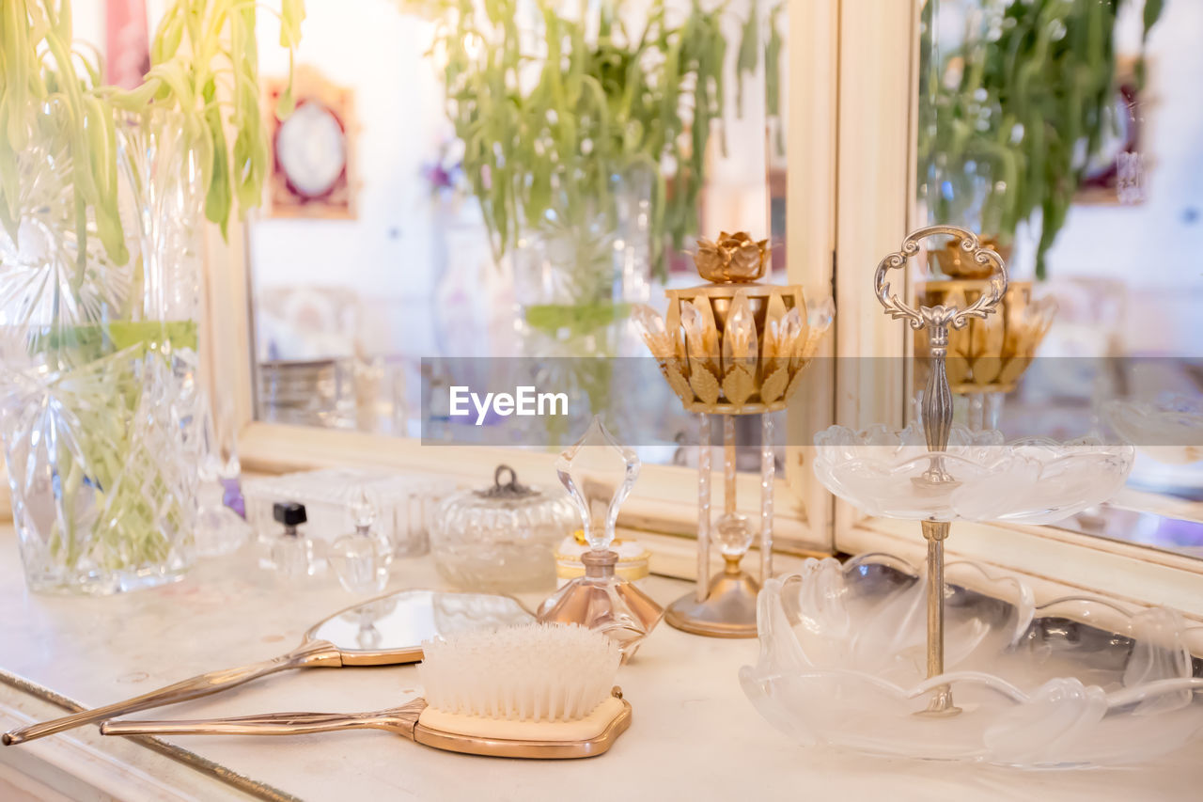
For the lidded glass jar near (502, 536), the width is 8.7 cm.
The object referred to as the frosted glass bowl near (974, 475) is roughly 12.5 cm long.
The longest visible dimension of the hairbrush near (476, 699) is 21.8 cm.
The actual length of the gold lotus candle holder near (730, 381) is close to 20.5 cm.
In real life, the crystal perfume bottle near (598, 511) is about 11.9 cm long.
